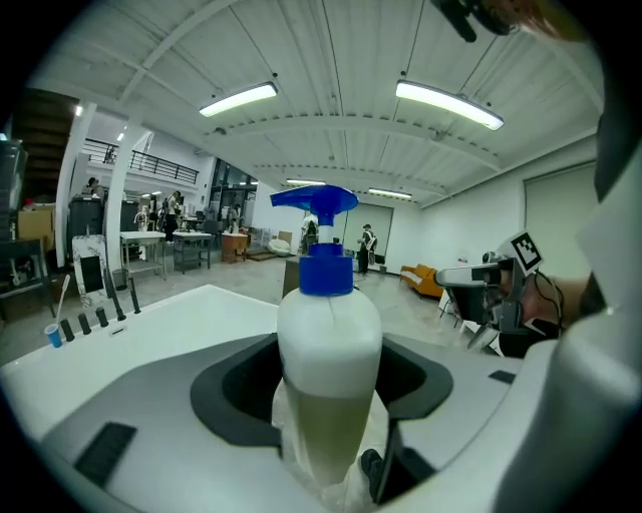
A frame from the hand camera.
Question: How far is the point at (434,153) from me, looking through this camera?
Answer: The camera is 2083mm from the point at (434,153).

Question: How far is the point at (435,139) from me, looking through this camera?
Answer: The camera is 1414mm from the point at (435,139).

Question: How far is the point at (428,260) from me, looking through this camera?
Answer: The camera is 4410mm from the point at (428,260).

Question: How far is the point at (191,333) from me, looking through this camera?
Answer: The camera is 551mm from the point at (191,333).

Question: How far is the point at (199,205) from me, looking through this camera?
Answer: The camera is 5819mm from the point at (199,205).

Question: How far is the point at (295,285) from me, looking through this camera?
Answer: The camera is 1621mm from the point at (295,285).

